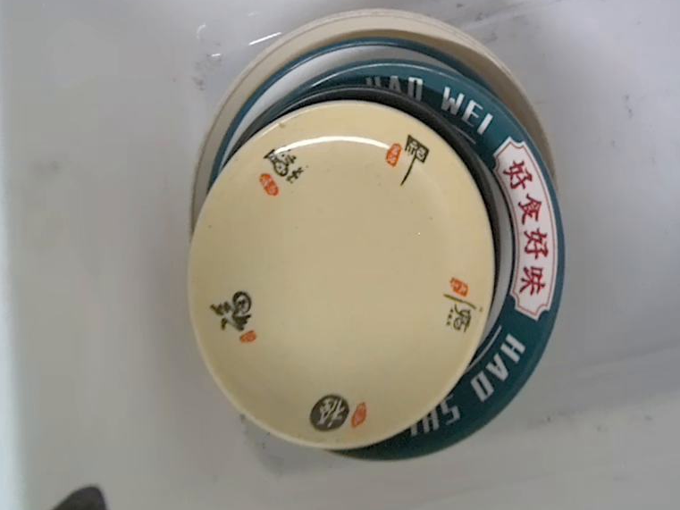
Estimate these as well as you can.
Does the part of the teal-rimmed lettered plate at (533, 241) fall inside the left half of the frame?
no
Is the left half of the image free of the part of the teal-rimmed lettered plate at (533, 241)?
yes
